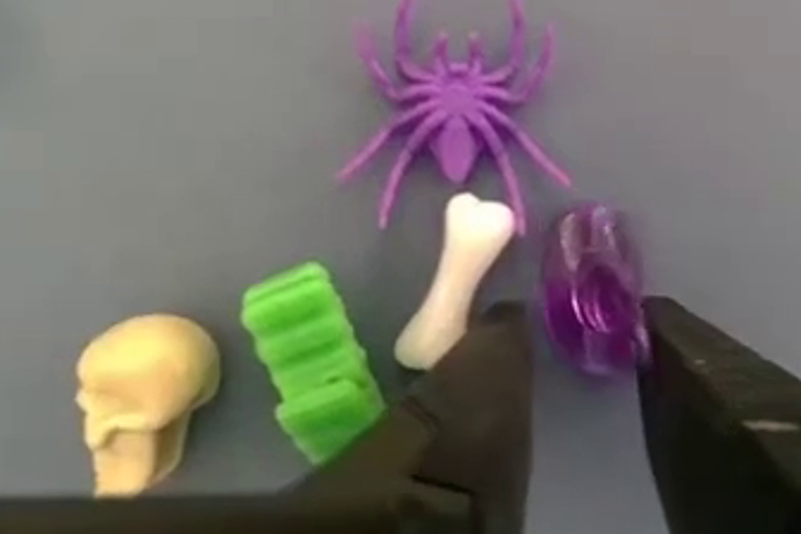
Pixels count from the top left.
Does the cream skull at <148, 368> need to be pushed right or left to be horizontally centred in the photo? right
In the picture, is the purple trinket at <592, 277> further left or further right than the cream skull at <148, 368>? right
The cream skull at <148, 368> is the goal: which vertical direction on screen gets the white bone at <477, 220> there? down
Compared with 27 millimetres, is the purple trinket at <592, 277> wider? no
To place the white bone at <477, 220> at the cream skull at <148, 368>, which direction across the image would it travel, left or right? left
